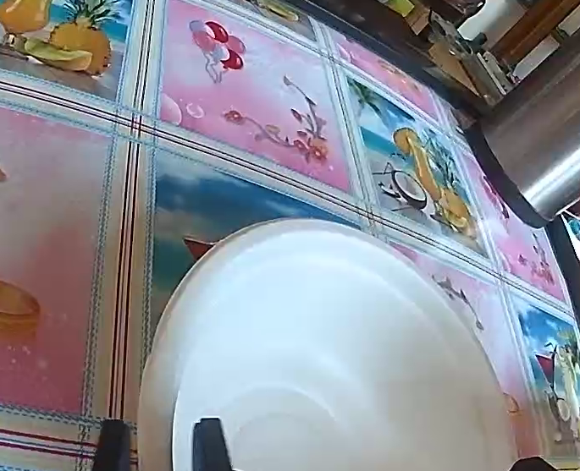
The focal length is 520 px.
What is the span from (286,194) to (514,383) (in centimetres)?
19.7

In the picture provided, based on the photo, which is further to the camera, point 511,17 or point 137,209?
point 511,17

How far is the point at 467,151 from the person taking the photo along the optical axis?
0.479 metres

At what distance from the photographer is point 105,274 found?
17.6 centimetres

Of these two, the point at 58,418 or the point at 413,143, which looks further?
the point at 413,143

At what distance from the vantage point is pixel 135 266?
0.185 metres

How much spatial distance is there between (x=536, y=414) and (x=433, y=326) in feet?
0.630

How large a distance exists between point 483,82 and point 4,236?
2689 mm

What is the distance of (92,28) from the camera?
25.1 centimetres

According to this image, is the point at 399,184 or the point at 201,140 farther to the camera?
the point at 399,184

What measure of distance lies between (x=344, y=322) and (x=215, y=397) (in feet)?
0.177

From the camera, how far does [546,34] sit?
250.7 centimetres

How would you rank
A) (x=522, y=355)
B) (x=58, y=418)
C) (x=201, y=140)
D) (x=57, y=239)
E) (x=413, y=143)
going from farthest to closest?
1. (x=413, y=143)
2. (x=522, y=355)
3. (x=201, y=140)
4. (x=57, y=239)
5. (x=58, y=418)

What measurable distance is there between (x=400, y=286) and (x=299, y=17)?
291mm

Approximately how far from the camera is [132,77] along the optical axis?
245mm

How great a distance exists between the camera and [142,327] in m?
0.173

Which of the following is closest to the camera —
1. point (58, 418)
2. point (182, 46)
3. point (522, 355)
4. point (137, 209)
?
point (58, 418)

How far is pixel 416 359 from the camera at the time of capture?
0.190 m

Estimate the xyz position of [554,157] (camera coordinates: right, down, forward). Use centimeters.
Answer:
(25.1, -7.7, 44.2)

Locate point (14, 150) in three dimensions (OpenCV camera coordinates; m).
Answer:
(-0.104, -0.036, 0.181)

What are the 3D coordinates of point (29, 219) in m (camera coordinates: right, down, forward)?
(-0.091, -0.007, 0.168)

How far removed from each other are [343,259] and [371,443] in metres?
0.073

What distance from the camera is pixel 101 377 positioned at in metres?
0.154
